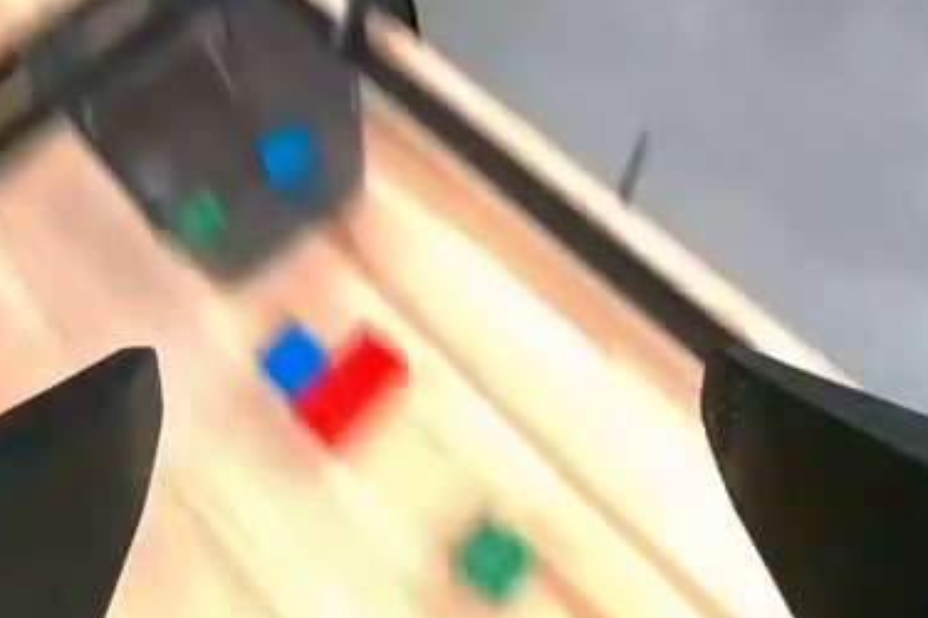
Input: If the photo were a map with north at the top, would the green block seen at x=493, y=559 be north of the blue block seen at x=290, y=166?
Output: no
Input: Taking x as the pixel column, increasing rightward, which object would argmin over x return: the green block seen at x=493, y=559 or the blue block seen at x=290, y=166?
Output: the blue block
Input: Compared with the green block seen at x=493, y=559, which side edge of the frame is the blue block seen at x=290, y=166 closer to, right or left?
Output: left
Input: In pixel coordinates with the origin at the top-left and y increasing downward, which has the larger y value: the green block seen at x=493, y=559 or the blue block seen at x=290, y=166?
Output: the green block
